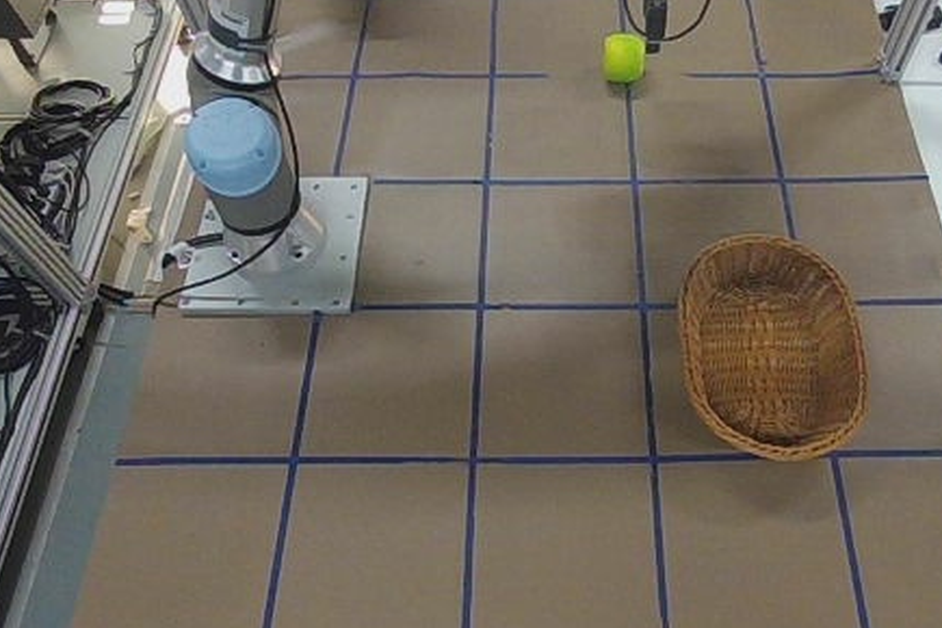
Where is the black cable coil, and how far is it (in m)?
(1, 330), 1.970 m
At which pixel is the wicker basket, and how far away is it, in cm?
(776, 367), 111.1 cm
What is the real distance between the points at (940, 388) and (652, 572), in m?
0.485
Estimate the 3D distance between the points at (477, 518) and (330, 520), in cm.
18.9
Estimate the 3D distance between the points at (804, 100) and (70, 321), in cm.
174.7
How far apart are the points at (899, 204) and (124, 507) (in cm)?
120.8
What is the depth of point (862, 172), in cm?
130.3
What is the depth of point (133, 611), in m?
0.970
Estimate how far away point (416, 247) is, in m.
1.234
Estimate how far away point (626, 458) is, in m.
1.063
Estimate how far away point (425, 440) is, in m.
1.078
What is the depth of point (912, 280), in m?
1.196
